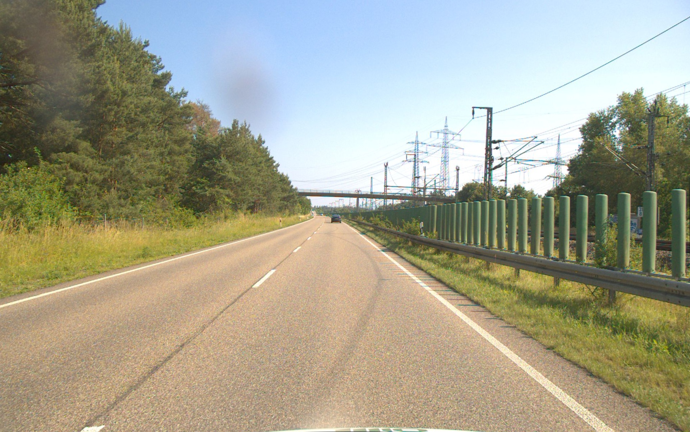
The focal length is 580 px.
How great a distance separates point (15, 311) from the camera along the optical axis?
9.31 metres

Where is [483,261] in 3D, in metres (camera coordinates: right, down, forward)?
(3.87, 1.35, 16.85)

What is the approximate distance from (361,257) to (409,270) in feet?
16.2

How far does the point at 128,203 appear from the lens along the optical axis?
32671 millimetres

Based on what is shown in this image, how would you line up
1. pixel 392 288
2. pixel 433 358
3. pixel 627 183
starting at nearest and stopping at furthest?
pixel 433 358 < pixel 392 288 < pixel 627 183

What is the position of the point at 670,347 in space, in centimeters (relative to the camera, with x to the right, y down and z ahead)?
(366, 147, 663)

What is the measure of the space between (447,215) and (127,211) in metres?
18.3

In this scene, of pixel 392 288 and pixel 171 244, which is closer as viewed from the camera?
pixel 392 288

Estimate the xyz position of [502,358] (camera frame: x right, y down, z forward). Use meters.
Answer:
(1.65, 1.52, 6.33)

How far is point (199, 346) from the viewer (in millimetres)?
6773

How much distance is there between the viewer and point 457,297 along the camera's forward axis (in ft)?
36.1

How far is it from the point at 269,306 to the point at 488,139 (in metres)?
41.6

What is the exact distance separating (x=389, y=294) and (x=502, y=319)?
10.2 feet

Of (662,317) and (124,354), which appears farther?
(662,317)

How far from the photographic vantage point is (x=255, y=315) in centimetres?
891

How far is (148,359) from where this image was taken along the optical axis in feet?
19.9

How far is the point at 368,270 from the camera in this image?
54.1ft

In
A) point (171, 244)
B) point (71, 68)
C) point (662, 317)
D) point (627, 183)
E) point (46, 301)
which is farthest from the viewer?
point (627, 183)

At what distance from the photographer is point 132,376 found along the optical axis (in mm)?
5543

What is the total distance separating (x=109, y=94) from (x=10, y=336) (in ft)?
73.9

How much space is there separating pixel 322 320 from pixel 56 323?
3736mm

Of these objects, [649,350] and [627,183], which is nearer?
[649,350]

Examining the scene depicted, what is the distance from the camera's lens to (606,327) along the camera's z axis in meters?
7.91
